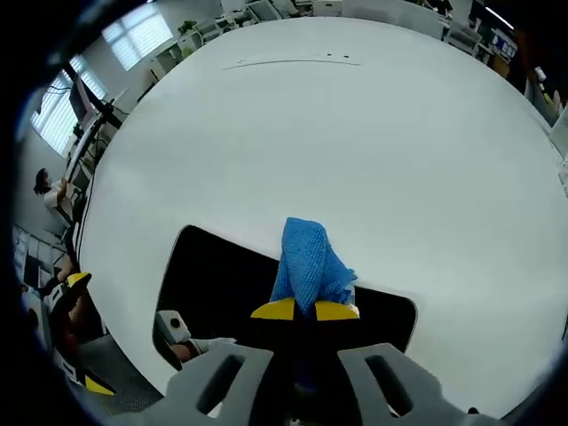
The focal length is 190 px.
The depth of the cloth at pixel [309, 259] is 10.7 cm.
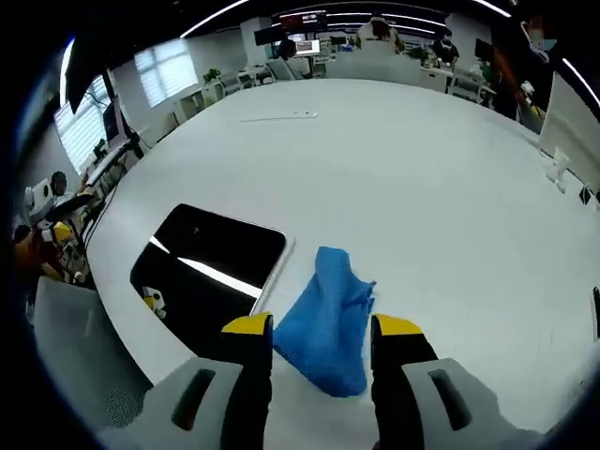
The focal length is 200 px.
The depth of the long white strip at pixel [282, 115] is 46.5 cm.
